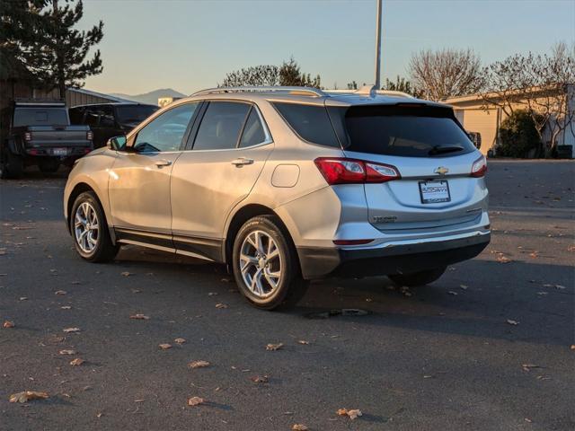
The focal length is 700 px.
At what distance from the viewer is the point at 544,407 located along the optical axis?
384 centimetres

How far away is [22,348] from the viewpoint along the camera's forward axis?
4660mm

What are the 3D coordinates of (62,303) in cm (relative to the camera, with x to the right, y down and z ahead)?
(-189, 74, 586)

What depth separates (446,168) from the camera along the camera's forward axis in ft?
18.0

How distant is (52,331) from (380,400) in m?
2.51

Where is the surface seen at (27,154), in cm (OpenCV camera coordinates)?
(-651, -152, 1750)

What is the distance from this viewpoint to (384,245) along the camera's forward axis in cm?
514

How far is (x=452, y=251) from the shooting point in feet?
18.4

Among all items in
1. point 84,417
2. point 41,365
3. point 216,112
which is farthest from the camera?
point 216,112

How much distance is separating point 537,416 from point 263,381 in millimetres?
1535

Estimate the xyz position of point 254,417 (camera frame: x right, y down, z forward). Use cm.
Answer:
(-17, 105, 363)

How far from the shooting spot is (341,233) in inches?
199

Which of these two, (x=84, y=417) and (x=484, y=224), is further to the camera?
(x=484, y=224)

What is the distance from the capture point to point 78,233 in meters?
7.81

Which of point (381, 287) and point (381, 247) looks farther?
point (381, 287)

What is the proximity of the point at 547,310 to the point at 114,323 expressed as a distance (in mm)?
3551

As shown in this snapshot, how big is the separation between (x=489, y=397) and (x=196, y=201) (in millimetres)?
3193

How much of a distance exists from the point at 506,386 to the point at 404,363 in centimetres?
66

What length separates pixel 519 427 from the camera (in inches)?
141

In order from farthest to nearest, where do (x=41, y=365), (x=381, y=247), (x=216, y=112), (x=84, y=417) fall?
1. (x=216, y=112)
2. (x=381, y=247)
3. (x=41, y=365)
4. (x=84, y=417)

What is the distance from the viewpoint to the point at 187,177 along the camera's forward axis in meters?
6.29

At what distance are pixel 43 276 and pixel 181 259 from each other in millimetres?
1557

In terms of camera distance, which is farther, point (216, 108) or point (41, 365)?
point (216, 108)
